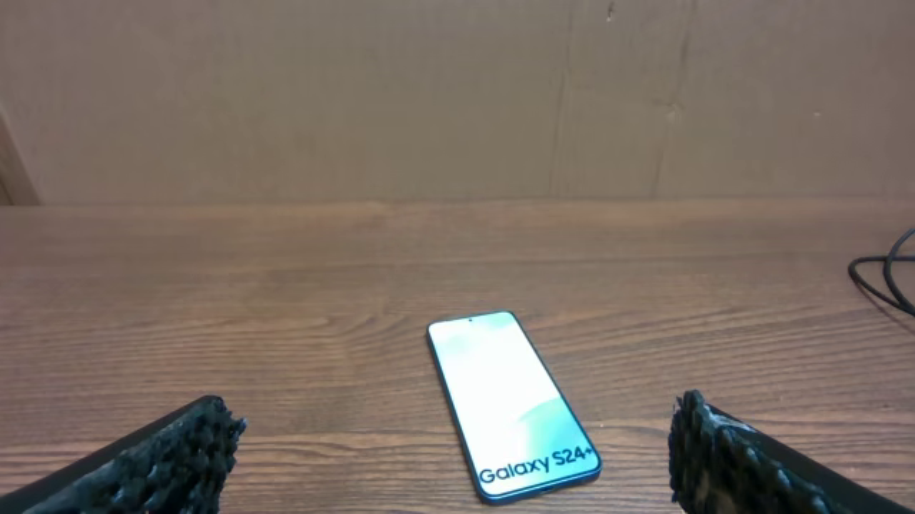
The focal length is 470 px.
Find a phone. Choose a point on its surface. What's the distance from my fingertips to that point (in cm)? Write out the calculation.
Where the fingertips would meet: pixel (454, 422), depth ≈ 9.5 cm
Phone: pixel (532, 456), depth ≈ 27.1 cm
Forward = object depth - fingertip depth = 27.1 - 9.5 = 17.6 cm
Right of the fingertips ≈ 4.4 cm
Down from the fingertips ≈ 8.2 cm
Distance = √(forward² + right² + down²) = √(17.6² + 4.4² + 8.2²) = 19.9 cm
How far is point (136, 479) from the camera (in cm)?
6.9
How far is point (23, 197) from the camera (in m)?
0.59
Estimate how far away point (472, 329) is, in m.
0.37
